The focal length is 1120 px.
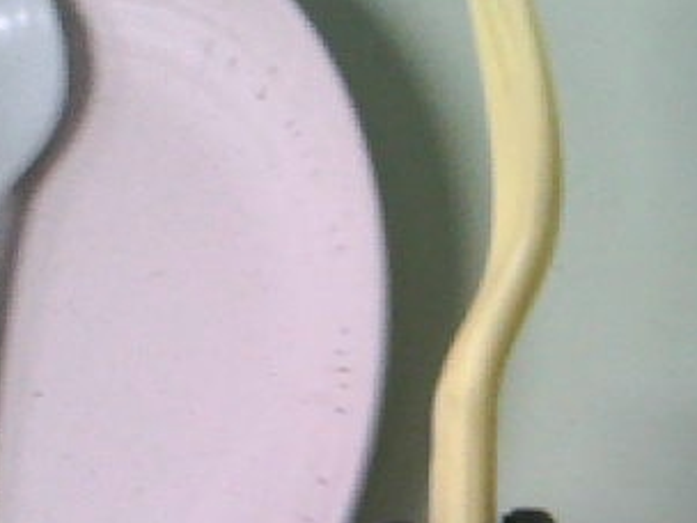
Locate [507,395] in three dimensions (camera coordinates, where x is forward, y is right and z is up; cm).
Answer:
(19.0, 2.7, -2.3)

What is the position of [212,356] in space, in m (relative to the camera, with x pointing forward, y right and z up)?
(0.221, -0.026, -0.018)

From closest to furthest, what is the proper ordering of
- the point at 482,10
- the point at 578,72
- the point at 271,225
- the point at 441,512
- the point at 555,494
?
the point at 441,512 < the point at 482,10 < the point at 555,494 < the point at 578,72 < the point at 271,225

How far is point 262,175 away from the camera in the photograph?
228 millimetres

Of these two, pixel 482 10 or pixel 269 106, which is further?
pixel 269 106

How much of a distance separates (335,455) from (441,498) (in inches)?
3.55

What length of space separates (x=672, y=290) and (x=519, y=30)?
0.07 m

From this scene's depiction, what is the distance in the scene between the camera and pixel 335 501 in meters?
0.19

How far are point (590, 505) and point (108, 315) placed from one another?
4.26 inches

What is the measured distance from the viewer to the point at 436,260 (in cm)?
20.4

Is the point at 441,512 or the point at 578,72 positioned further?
the point at 578,72

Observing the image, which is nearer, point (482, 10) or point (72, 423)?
point (482, 10)

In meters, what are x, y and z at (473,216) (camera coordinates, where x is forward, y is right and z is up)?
(0.203, 0.023, 0.008)

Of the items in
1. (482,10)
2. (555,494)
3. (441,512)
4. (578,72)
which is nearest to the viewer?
(441,512)

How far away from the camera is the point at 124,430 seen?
22.5cm

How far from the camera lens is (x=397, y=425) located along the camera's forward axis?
198mm

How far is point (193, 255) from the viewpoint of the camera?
0.754ft

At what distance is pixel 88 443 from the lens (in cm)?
22.9

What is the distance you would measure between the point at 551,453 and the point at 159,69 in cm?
12.2

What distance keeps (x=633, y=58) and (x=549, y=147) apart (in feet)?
0.27

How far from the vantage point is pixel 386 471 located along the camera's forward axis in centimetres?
19.7

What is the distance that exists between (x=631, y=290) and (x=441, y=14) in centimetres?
6.9

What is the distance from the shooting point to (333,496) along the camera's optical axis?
0.20 meters
